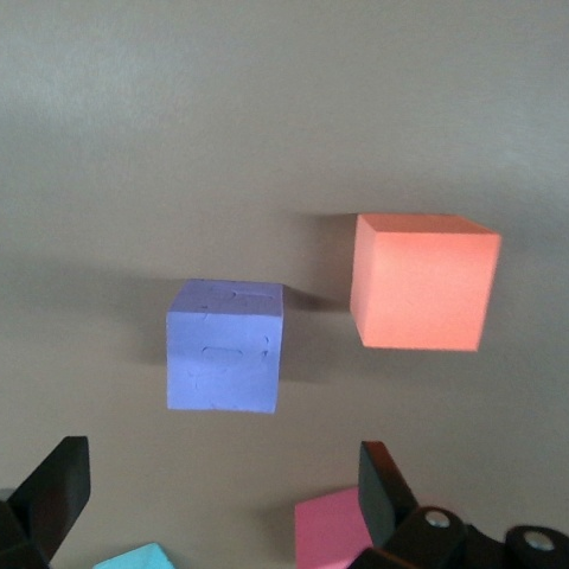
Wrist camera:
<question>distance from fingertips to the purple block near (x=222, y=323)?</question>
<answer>91 millimeters</answer>
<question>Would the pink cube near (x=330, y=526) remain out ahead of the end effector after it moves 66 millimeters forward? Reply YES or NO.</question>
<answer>YES</answer>
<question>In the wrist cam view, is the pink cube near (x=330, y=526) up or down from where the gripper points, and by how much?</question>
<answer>down: 116 millimeters</answer>
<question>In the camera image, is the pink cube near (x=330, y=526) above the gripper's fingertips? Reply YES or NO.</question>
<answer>NO</answer>
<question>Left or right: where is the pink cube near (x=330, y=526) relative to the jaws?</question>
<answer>right</answer>
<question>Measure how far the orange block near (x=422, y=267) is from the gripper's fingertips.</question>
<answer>134 millimeters</answer>
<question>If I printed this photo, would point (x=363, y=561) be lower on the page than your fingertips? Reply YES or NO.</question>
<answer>YES</answer>
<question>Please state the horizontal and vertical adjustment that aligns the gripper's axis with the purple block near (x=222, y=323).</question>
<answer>left: 6 millimeters and up: 38 millimeters</answer>
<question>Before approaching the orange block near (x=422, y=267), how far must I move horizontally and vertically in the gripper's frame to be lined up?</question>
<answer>right: 94 millimeters and up: 68 millimeters</answer>
